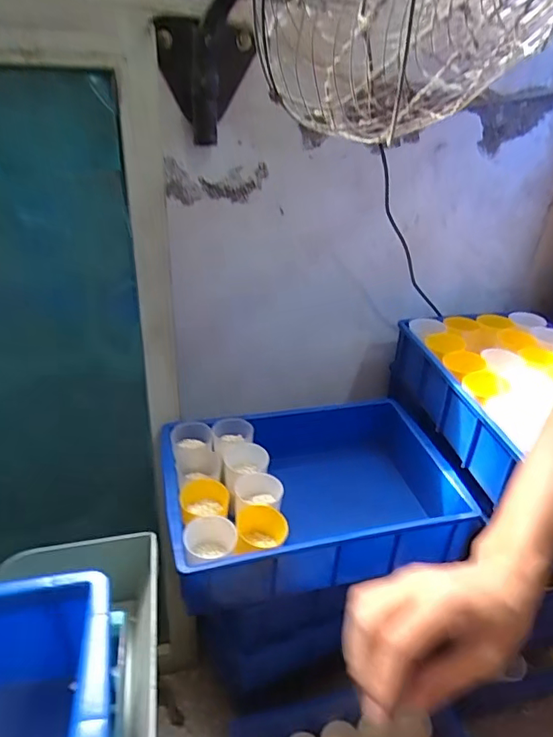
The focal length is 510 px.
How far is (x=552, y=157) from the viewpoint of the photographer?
2.891 feet

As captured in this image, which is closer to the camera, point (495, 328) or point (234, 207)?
point (234, 207)

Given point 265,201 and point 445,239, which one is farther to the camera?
point 445,239

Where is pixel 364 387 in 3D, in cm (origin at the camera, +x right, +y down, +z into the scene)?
(17.5, 3.8, 101.6)

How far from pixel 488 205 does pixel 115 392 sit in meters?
0.765

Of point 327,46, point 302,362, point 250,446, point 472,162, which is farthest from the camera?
point 302,362

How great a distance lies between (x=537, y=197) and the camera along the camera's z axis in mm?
912

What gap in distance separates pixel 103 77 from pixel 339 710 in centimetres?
97.4

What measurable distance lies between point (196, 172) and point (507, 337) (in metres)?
0.564

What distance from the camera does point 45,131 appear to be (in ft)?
2.192

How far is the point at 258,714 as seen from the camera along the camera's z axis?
0.797 m

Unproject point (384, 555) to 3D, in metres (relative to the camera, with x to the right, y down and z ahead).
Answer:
(0.143, 0.247, 0.672)

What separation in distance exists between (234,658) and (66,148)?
734mm

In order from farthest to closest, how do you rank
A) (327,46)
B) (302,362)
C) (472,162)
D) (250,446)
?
1. (302,362)
2. (472,162)
3. (250,446)
4. (327,46)

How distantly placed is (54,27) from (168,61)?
0.573ft

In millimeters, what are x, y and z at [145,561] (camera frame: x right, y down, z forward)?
(-123, 180, 476)

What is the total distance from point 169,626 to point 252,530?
1.439 ft

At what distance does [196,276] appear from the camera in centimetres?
86.8

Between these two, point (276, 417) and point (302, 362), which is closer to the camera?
point (276, 417)

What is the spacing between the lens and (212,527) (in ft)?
2.105

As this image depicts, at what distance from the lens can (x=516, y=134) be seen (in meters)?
0.844

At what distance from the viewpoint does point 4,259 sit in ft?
2.772

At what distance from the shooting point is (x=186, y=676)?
973 mm
